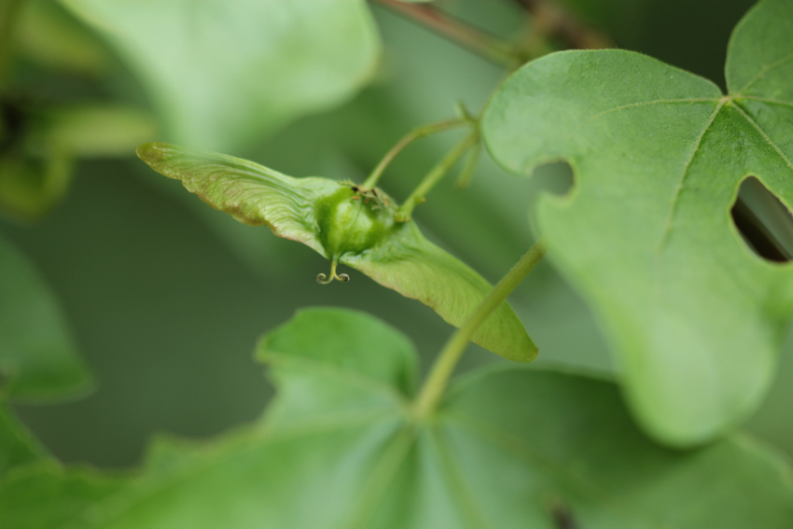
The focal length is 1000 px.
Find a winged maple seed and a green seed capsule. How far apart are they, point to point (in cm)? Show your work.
Winged maple seed: at (344, 236), depth ~ 11.1 cm
Green seed capsule: at (353, 221), depth ~ 11.1 cm
Difference across the image ~ 0.2 cm
Depth difference = 11.1 - 11.1 = 0.0 cm
Straight-line distance = sqrt(difference across the image**2 + depth difference**2) = sqrt(0.2**2 + 0.0**2) = 0.2 cm
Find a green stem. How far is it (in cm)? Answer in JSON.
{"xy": [469, 329], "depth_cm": 11.3}
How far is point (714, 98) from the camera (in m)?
0.12
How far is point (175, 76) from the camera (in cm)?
14.1
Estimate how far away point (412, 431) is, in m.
0.14
